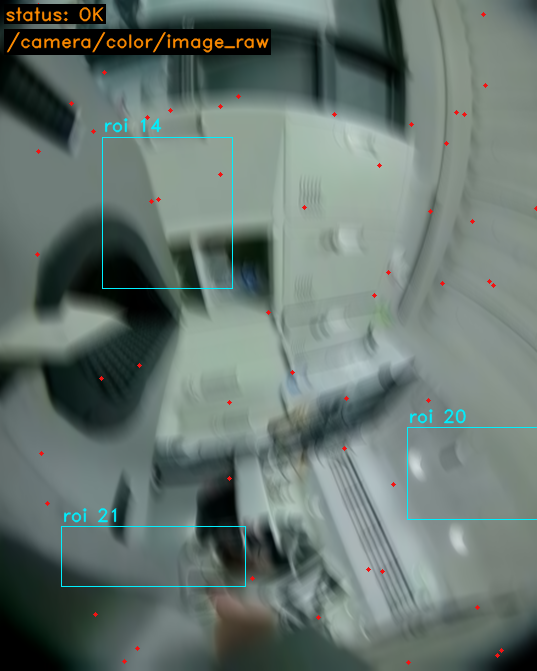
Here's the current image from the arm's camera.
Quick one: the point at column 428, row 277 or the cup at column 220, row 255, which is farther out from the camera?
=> the point at column 428, row 277
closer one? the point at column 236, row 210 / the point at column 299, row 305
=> the point at column 236, row 210
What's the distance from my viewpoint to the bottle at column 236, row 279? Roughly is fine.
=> 595 millimetres
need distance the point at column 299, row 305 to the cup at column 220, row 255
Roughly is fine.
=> 310 millimetres
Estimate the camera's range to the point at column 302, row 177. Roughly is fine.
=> 360 millimetres
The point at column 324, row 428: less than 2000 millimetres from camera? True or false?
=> false
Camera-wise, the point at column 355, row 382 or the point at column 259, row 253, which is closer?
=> the point at column 259, row 253
